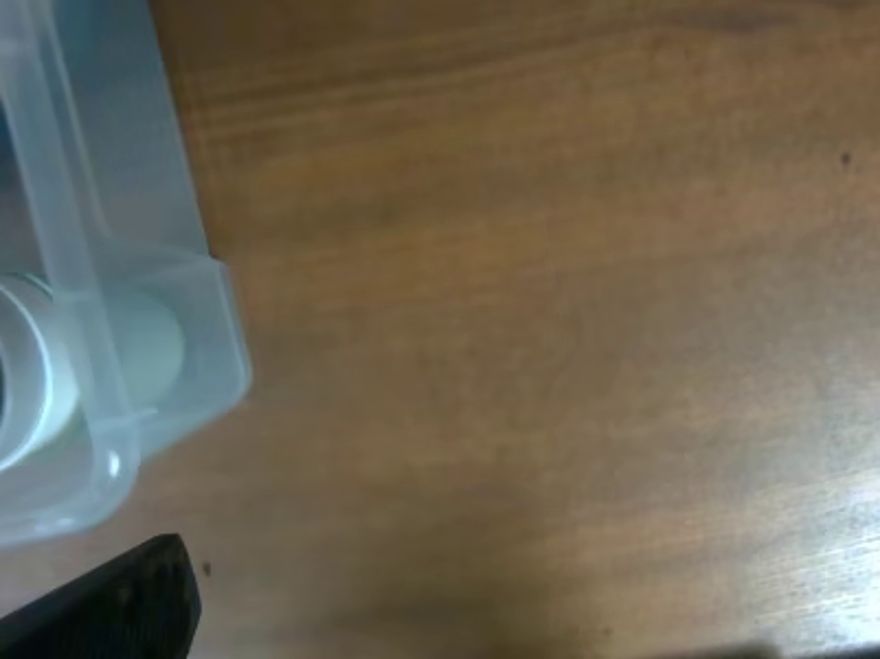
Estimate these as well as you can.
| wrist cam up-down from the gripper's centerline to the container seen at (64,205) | up 0.4 inches |
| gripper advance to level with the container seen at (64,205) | 5.6 inches |
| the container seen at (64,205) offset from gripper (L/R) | left 5.9 inches |
